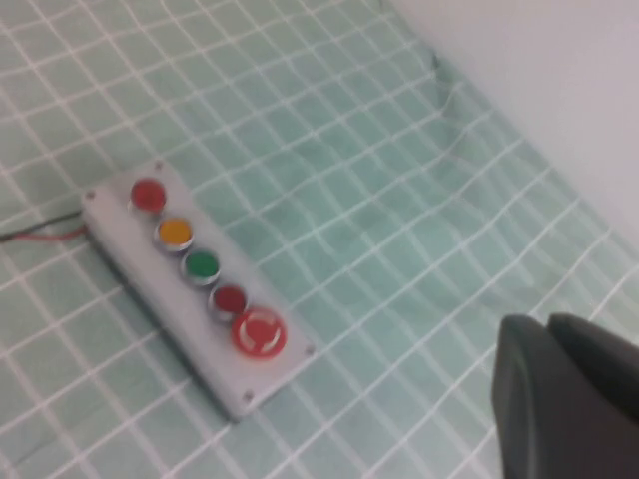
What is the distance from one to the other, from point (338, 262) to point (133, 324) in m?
0.194

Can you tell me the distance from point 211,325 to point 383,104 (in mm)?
365

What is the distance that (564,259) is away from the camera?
651 mm

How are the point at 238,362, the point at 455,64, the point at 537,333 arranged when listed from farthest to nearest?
1. the point at 455,64
2. the point at 238,362
3. the point at 537,333

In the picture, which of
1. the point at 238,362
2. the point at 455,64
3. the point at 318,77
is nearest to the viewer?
the point at 238,362

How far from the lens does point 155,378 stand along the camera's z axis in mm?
466

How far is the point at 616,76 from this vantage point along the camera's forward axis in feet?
2.027

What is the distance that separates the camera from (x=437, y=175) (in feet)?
2.158

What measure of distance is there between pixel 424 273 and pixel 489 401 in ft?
0.430

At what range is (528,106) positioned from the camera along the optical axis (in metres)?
0.708

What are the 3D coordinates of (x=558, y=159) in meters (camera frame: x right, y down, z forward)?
(0.289, -0.102, 0.711)

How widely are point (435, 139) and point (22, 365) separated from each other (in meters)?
0.473

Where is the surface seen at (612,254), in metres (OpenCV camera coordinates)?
(0.333, 0.010, 0.674)

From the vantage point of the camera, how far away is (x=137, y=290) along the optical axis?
49.5cm

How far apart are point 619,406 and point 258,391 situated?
36.4cm

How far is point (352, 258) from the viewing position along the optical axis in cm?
57.4

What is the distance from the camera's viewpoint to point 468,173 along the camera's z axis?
67.3cm

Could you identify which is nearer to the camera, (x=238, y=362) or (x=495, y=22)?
(x=238, y=362)

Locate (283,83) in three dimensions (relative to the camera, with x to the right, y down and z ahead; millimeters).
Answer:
(-31, -177, 657)

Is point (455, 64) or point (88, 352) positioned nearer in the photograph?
point (88, 352)

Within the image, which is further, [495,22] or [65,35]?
[495,22]

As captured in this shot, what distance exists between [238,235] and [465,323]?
0.757ft

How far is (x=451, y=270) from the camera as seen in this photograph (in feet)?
1.972
